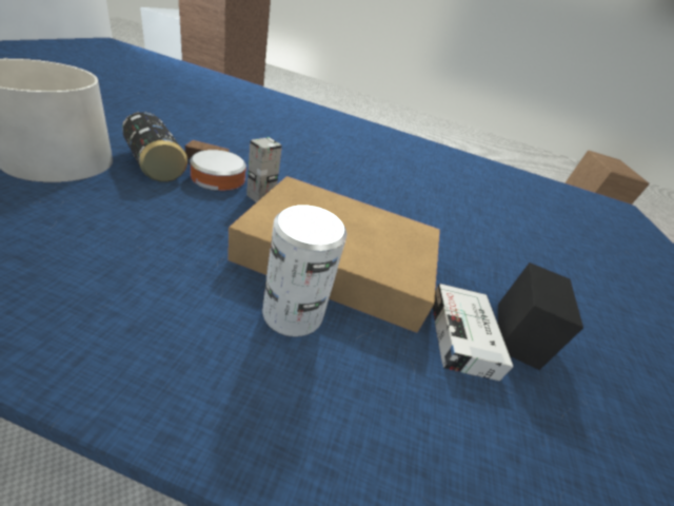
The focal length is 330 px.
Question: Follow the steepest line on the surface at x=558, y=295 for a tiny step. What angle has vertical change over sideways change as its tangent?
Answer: 0°

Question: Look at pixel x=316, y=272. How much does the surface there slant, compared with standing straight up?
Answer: 0°

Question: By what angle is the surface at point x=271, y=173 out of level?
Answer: 90°

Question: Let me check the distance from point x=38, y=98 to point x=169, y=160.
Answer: 15.2 centimeters

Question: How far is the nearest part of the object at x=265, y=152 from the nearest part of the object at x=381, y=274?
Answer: 1.9 centimeters

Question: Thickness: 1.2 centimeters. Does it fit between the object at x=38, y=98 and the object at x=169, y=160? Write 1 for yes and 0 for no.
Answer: 1

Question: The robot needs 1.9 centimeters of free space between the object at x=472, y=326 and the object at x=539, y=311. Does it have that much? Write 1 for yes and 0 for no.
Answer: 0

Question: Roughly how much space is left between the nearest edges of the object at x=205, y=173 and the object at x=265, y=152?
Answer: 2.0 centimeters

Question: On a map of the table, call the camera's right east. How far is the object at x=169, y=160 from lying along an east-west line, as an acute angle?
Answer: 54°

